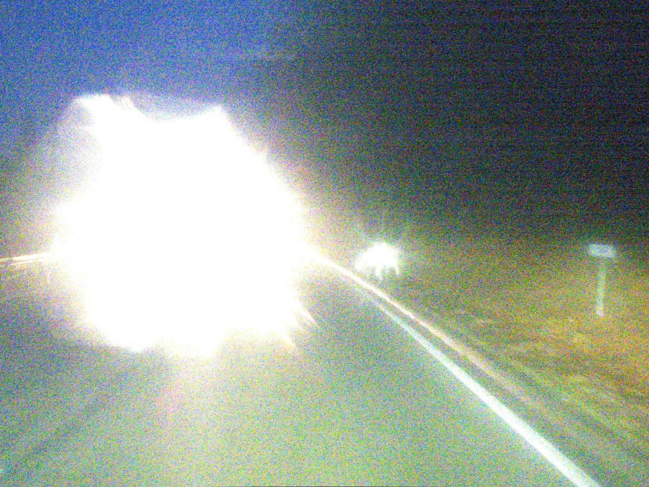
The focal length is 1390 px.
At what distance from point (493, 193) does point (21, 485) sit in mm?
38623

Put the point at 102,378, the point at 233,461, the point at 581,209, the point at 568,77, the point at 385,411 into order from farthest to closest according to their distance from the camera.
the point at 568,77
the point at 581,209
the point at 102,378
the point at 385,411
the point at 233,461

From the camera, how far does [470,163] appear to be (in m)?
50.2

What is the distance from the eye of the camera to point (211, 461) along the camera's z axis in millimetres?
8740

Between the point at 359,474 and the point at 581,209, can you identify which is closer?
the point at 359,474

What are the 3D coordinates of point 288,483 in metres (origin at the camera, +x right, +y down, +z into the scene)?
(-0.20, 1.36, 7.90)

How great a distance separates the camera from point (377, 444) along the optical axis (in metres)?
9.47

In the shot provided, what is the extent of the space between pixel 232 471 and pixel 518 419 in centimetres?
330

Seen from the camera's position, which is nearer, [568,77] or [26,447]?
[26,447]

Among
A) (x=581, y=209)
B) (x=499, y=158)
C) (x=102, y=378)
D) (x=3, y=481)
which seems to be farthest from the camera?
(x=499, y=158)

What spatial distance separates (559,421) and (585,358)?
158 inches

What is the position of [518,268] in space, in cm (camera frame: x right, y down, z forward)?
(377, 48, 2701)

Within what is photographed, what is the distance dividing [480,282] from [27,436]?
19.4 meters

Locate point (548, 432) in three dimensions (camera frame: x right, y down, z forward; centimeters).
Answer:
(162, 135, 1003)

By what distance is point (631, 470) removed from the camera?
8.29m

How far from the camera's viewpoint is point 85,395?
1204cm

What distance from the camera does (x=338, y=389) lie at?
12.3 metres

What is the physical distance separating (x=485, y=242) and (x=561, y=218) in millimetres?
4207

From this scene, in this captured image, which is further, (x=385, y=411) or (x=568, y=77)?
(x=568, y=77)

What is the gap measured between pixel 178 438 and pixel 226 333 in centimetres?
880

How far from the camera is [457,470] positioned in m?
8.61

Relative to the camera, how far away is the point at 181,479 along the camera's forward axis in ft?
26.5

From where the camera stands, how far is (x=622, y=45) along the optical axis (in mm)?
29288
